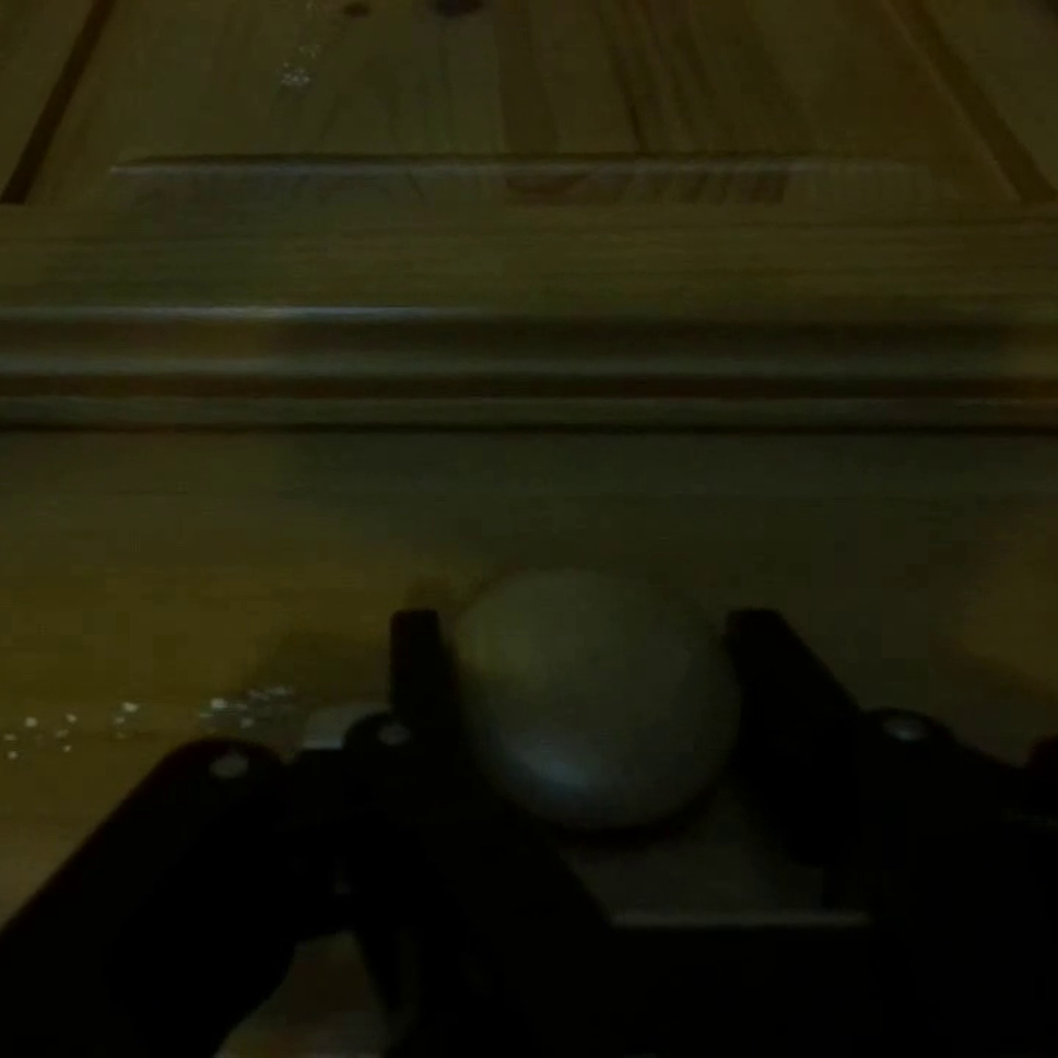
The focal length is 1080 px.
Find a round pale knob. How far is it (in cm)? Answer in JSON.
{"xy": [594, 700], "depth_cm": 16.3}
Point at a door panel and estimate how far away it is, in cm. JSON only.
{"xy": [507, 244], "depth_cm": 27.5}
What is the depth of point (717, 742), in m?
0.160
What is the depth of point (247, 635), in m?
0.195
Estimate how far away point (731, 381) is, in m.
0.234
